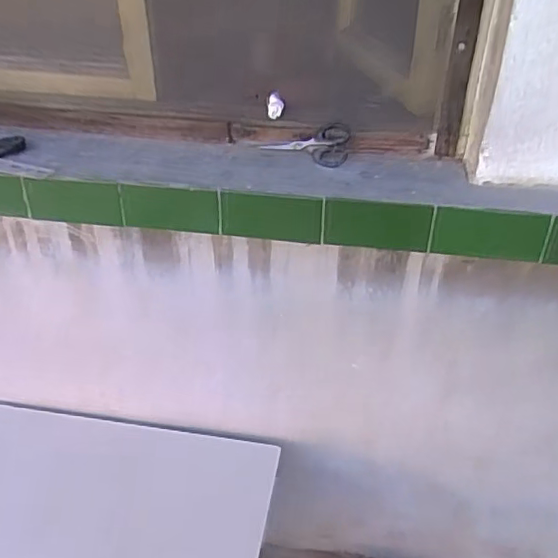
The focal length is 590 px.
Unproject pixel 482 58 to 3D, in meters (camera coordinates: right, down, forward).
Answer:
(0.285, -0.309, 0.828)

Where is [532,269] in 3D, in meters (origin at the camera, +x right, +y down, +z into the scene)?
(0.391, -0.015, 0.913)

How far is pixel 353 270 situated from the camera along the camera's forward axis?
3.177 feet

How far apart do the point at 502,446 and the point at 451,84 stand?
76.6 cm

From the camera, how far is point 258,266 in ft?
3.257

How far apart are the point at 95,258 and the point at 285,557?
936 mm

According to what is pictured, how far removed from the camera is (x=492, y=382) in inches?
43.33

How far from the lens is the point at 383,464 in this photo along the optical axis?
1293 millimetres

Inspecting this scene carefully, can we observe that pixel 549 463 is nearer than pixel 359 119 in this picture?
Yes

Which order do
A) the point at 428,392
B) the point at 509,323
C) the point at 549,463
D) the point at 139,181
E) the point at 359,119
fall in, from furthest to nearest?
the point at 359,119 → the point at 549,463 → the point at 428,392 → the point at 509,323 → the point at 139,181

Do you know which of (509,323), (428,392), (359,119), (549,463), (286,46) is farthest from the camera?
(286,46)

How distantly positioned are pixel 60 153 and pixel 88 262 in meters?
0.200

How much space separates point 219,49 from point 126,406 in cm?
150.1

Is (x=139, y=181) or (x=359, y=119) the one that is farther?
(x=359, y=119)

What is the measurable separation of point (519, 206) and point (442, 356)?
0.356m

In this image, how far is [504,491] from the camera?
1328mm

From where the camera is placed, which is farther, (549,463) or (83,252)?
(549,463)

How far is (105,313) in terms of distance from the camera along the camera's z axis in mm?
1149

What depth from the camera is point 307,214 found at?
0.849 meters

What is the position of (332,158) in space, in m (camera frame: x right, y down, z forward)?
(0.081, -0.183, 0.899)

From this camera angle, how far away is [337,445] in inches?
50.51

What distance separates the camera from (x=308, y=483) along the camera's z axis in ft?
4.528

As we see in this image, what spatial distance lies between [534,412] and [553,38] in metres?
0.719
